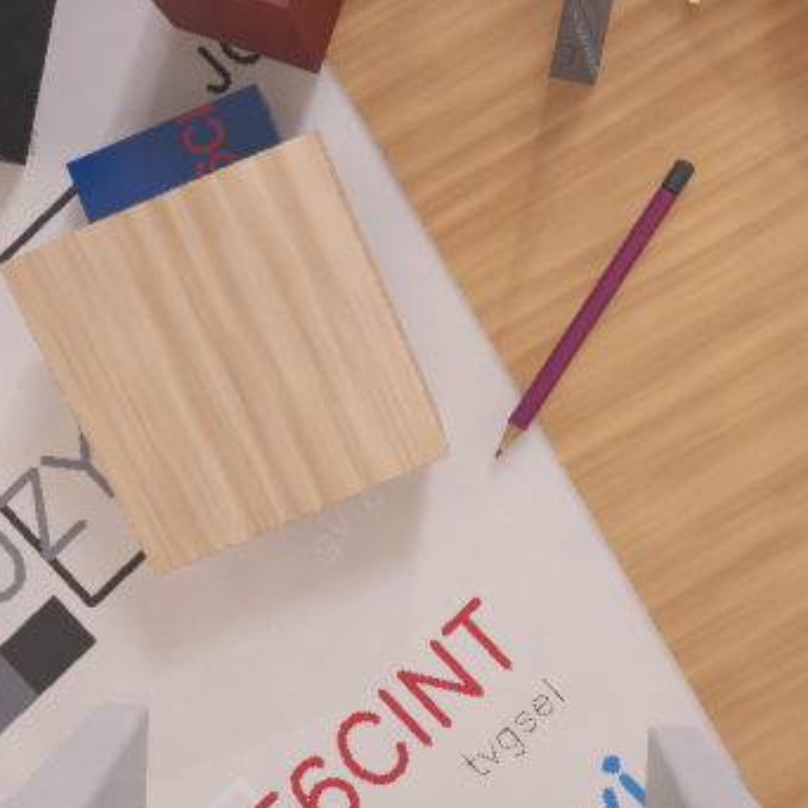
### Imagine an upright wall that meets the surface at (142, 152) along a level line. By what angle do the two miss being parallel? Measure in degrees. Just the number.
90

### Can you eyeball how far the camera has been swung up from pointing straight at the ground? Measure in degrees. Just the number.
4

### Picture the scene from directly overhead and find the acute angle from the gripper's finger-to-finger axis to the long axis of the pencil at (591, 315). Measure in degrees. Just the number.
59

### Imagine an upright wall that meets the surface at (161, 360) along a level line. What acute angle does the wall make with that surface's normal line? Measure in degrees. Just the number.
15

